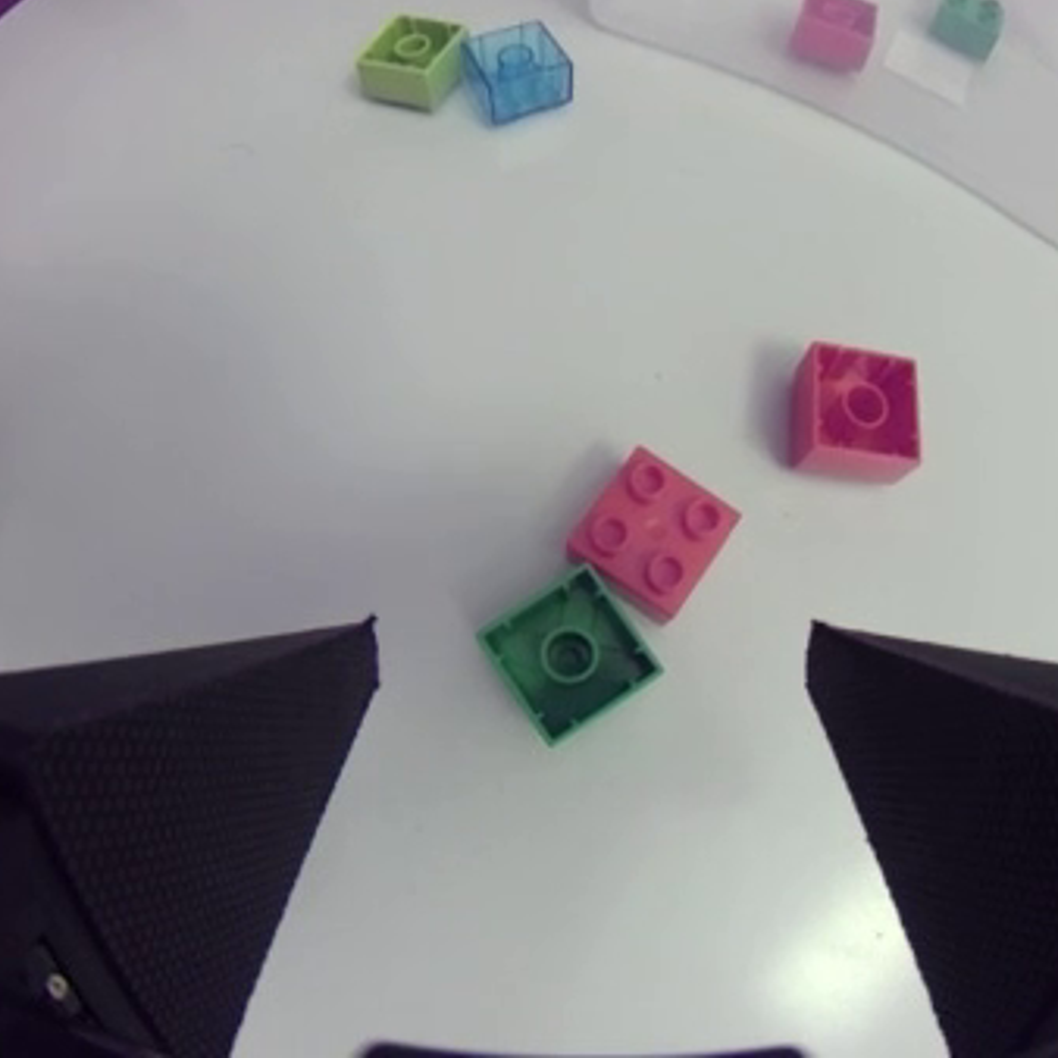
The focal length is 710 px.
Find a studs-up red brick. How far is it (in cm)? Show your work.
Pixel: (652, 530)
Edge pixels: (615, 586), (687, 481)
Size in the image = sqrt((687 - 615)^2 + (586 - 481)^2) = 127 px
Actual size: about 3.2 cm
Depth = focal length * actual size / size in the image = 710 * 3.2 / 127 = 17.9 cm
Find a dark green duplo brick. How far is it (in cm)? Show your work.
Pixel: (561, 646)
Edge pixels: (514, 690), (624, 617)
Size in the image = sqrt((624 - 514)^2 + (690 - 617)^2) = 132 px
Actual size: about 3.2 cm
Depth = focal length * actual size / size in the image = 710 * 3.2 / 132 = 17.2 cm
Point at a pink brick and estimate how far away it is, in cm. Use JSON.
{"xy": [834, 20], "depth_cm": 20.3}
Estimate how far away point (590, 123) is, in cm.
24.0
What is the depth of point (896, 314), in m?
0.22
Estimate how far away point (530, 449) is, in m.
0.20
